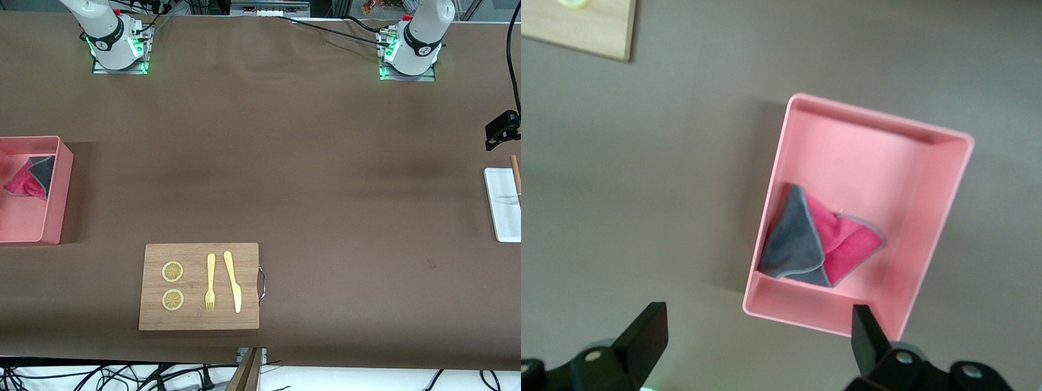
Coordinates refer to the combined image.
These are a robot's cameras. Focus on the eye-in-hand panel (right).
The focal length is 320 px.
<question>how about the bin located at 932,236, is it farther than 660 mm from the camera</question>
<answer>no</answer>
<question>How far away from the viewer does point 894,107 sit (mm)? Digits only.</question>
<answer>487</answer>
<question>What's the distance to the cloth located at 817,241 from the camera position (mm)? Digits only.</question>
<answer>519</answer>
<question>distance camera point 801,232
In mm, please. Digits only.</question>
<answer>523</answer>
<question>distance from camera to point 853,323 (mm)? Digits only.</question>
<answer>144</answer>
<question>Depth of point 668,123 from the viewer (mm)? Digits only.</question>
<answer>505</answer>
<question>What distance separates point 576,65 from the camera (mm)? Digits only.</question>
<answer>487</answer>
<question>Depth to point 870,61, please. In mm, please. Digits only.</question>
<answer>472</answer>
